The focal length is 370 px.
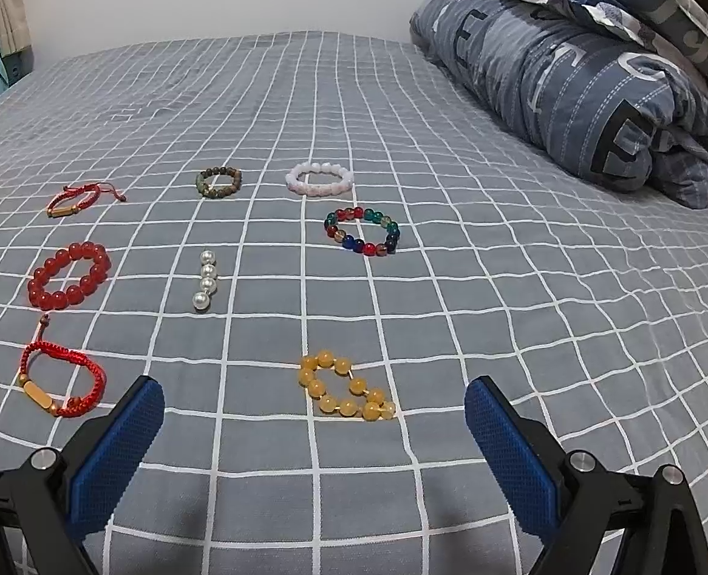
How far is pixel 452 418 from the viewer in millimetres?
199

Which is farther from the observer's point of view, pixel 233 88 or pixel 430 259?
pixel 233 88

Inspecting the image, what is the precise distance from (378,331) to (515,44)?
63.8cm

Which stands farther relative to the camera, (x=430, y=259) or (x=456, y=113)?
(x=456, y=113)

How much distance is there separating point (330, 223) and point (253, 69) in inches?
28.41

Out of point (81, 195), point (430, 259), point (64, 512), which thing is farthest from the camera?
point (81, 195)

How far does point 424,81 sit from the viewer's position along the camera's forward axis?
82.9 centimetres

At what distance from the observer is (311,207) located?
34.3cm

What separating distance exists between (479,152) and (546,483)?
1.762ft

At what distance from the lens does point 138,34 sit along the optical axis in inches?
35.01

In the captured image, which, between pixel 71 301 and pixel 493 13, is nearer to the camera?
pixel 71 301

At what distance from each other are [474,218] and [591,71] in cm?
34.2

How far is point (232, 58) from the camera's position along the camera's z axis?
33.45 inches

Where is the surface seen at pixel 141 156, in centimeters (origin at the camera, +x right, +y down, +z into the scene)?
(-28.3, -17.7, 42.1)

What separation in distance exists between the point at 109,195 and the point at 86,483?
0.374 metres

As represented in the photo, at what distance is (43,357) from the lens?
183 mm

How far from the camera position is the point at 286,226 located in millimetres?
316

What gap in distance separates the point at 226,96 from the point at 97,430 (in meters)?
0.742

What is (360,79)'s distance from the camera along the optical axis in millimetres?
795

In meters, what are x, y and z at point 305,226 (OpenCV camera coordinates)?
(-0.042, -0.053, 0.319)

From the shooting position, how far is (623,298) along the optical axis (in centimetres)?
28.1

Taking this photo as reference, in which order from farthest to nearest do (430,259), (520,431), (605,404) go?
(430,259), (605,404), (520,431)

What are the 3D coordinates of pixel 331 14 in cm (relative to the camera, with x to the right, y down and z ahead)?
(-4.9, -87.0, 96.1)
